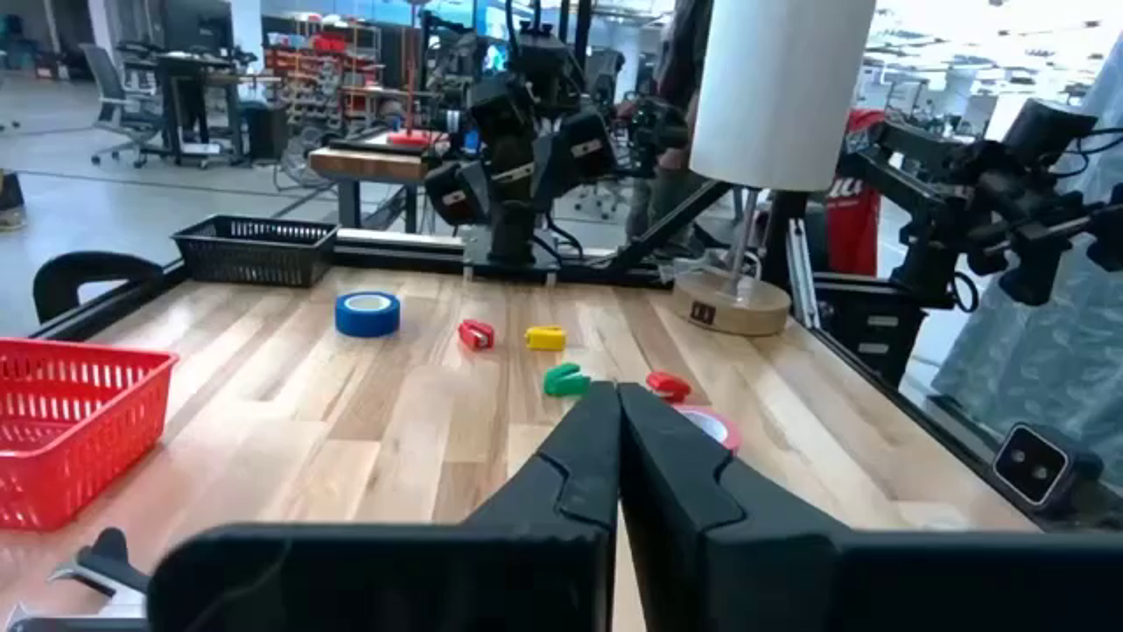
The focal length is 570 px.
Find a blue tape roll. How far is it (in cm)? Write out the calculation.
Location: (369, 309)
Opposite edges: (336, 315), (399, 315)
Size in the image = 399 - 336 = 63 px
Actual size ≈ 6.0 cm
Distance = focal length × actual size / size in the image = 570 × 6.0 / 63 = 54.3 cm
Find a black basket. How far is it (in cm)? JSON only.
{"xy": [255, 251], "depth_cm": 61.5}
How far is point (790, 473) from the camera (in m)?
0.41
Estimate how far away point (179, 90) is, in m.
3.93
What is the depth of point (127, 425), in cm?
33.3
